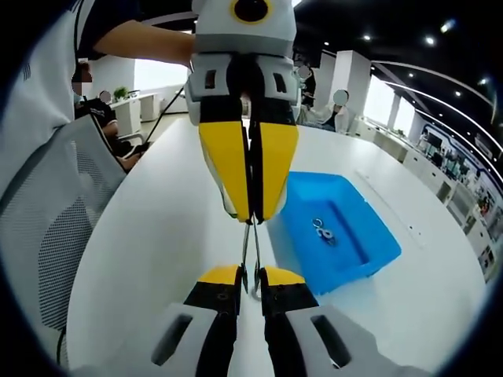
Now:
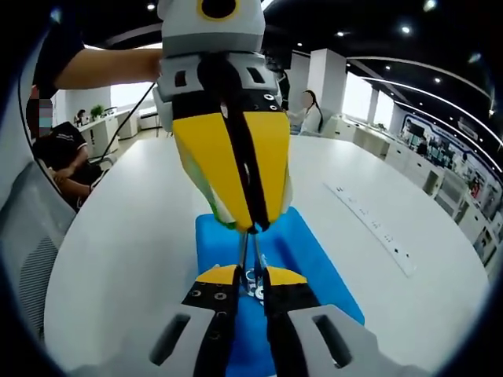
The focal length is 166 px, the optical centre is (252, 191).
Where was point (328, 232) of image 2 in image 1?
hidden
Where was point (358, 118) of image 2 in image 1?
[379, 123]
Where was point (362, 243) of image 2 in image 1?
[386, 217]
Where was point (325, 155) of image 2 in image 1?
[353, 150]
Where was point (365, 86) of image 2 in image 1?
[388, 90]
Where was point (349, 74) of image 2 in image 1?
[373, 77]
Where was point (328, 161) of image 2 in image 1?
[356, 155]
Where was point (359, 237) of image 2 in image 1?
[384, 213]
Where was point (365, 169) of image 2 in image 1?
[385, 166]
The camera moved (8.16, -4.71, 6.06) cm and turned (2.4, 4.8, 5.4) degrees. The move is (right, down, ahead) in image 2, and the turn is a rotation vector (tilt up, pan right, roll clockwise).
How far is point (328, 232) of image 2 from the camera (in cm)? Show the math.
In image 1: hidden, so can't triangulate
Depth by eye ≈ 24.5 cm
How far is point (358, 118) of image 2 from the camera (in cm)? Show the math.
In image 1: (379, 123)
Lens distortion: too large to triangulate
Depth by eye ≈ 417.0 cm
